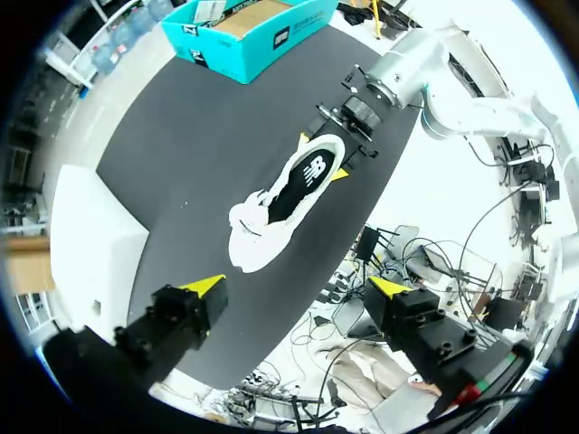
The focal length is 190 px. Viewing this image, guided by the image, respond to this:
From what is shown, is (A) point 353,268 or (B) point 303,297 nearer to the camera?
(B) point 303,297

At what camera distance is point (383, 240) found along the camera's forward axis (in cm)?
110.1

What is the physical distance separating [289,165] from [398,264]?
985mm

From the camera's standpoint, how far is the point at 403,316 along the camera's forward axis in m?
0.062

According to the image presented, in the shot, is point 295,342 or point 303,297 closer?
point 303,297

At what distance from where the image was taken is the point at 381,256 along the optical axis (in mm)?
1102

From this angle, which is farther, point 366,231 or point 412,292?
point 366,231

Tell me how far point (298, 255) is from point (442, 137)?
1.357 feet

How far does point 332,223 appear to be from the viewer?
40.0 centimetres

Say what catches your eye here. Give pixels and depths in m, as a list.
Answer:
- dark insole (303, 176): 0.353 m

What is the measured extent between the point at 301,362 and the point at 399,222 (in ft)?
4.408

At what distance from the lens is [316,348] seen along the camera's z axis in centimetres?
120.1

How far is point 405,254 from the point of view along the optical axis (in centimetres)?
90.5

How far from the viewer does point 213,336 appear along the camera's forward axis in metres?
0.376

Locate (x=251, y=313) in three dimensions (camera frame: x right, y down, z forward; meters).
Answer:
(-0.095, 0.229, 0.386)

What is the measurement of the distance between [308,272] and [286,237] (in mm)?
113

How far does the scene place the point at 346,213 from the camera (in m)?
0.403

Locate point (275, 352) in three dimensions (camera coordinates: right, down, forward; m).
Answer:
(-0.137, 1.058, 1.166)
